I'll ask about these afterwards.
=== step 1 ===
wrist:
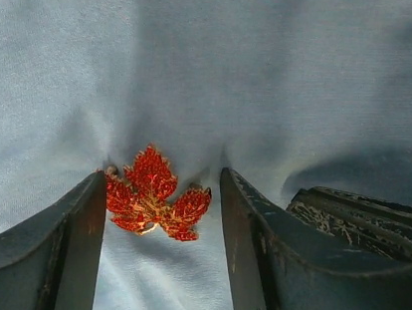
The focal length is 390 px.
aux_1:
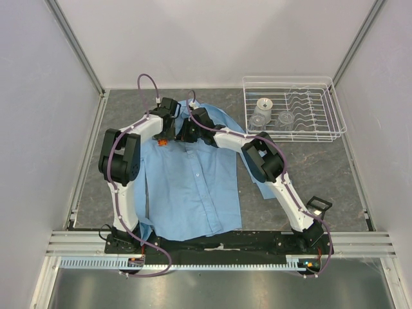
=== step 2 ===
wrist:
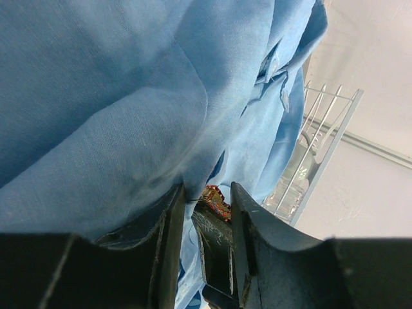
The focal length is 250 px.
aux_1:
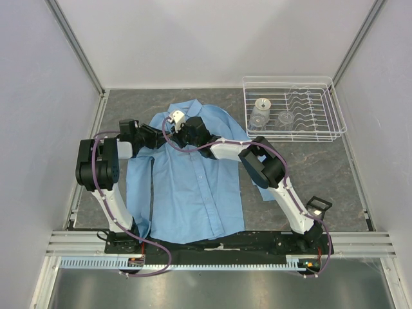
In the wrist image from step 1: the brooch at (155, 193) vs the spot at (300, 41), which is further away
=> The brooch at (155, 193)
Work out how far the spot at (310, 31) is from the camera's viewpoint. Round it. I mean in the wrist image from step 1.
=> ~12 cm
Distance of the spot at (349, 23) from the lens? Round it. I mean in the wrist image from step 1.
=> ~12 cm
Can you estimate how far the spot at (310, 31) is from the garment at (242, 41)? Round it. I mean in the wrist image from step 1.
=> ~2 cm
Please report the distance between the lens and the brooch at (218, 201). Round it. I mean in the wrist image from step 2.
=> ~15 cm
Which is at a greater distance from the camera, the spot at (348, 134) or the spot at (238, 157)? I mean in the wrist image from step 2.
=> The spot at (348, 134)
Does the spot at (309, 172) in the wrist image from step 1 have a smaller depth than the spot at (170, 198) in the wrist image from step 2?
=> No
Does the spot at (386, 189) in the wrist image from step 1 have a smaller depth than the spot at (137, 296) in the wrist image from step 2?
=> No
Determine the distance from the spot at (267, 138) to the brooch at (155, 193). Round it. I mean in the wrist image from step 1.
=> ~5 cm
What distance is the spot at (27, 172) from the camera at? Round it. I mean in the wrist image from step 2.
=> ~7 cm
